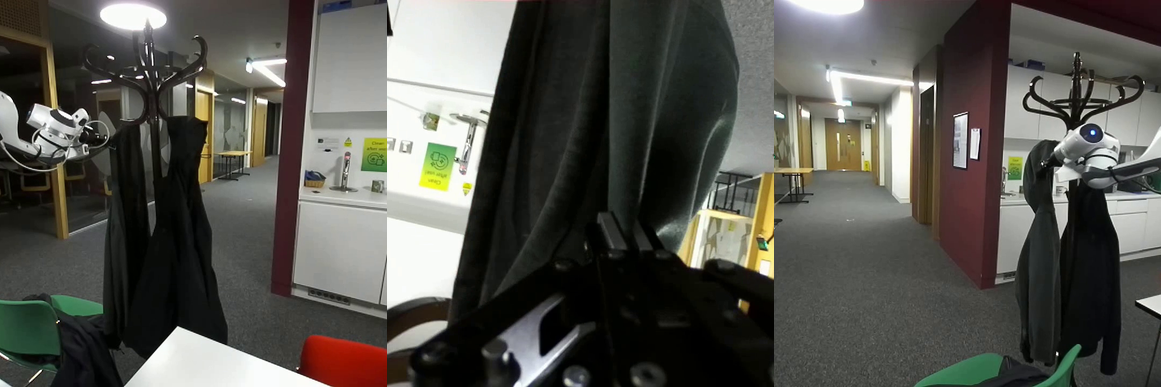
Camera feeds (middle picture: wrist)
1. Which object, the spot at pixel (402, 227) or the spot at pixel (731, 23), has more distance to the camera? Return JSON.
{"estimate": "spot at pixel (731, 23)"}
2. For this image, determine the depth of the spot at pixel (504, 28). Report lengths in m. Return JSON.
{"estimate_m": 1.71}
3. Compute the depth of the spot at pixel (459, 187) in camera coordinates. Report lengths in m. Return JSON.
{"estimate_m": 2.20}
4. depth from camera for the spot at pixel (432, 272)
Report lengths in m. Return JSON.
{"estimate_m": 1.96}
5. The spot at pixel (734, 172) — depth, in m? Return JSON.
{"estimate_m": 6.38}
